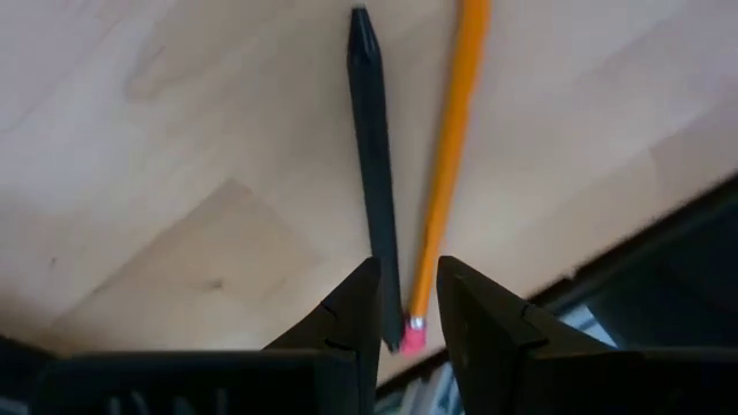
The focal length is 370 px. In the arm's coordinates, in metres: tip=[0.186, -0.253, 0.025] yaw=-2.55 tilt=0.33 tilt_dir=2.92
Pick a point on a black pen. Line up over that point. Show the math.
Black pen: at (374, 173)
Where the gripper would land: (377, 210)
Gap right in the picture ≈ -0.002 m
Gap up in the picture ≈ 0.016 m
Picture right, in the arm's axes = (cos(yaw), sin(yaw)) = (cos(-2.55), sin(-2.55)) = (-0.830, -0.558)
Picture up, in the arm's axes = (-sin(yaw), cos(yaw)) = (0.558, -0.830)
Move = gap right × picture right + gap up × picture up = -0.002 × (-0.830, -0.558) + 0.016 × (0.558, -0.830) = (0.011, -0.012) m
Goal = tip + move = (0.186, -0.253) + (0.011, -0.012) = (0.197, -0.265) m
Length of the move = √(0.011² + (-0.012)²) = 0.016 m
Lined up before the move (within 0.02 m)? 0.016 < 0.02, so yes
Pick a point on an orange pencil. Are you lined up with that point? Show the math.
Orange pencil: at (449, 150)
Where the gripper would land: (377, 210)
Gap right in the picture ≈ 0.024 m
Gap up in the picture ≈ 0.022 m
Picture right, in the arm's axes = (cos(yaw), sin(yaw)) = (cos(-2.55), sin(-2.55)) = (-0.830, -0.558)
Picture up, in the arm's axes = (-sin(yaw), cos(yaw)) = (0.558, -0.830)
Move = gap right × picture right + gap up × picture up = 0.024 × (-0.830, -0.558) + 0.022 × (0.558, -0.830) = (-0.008, -0.032) m
Goal = tip + move = (0.186, -0.253) + (-0.008, -0.032) = (0.178, -0.285) m
Length of the move = √((-0.008)² + (-0.032)²) = 0.033 m
Lined up (within 0.02 m)? 0.033 ≥ 0.02, so no
